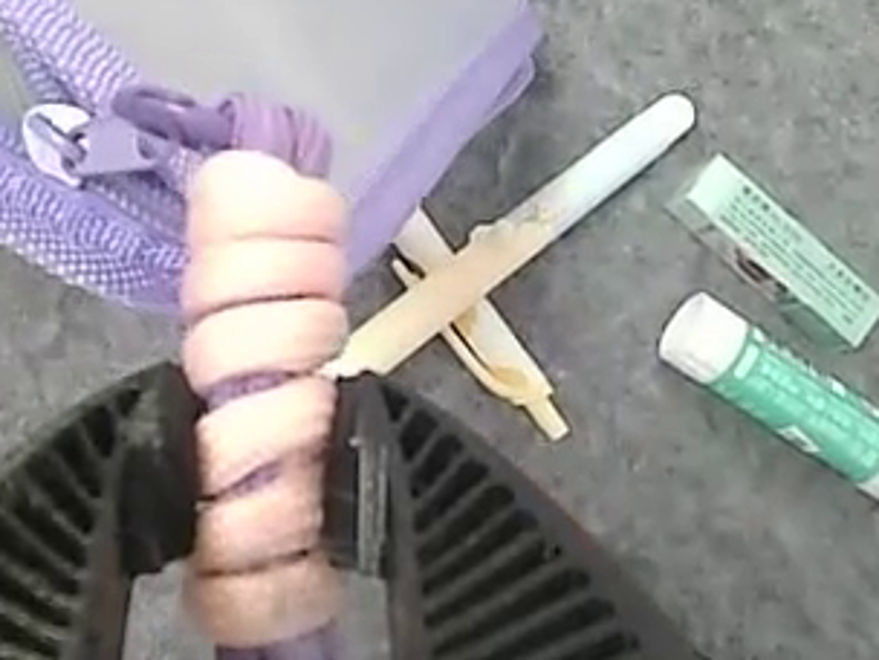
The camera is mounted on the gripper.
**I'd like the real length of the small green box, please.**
close to 6.0cm

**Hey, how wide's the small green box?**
Best guess: 1.9cm.

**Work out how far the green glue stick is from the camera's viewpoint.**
About 32.3cm from the camera.

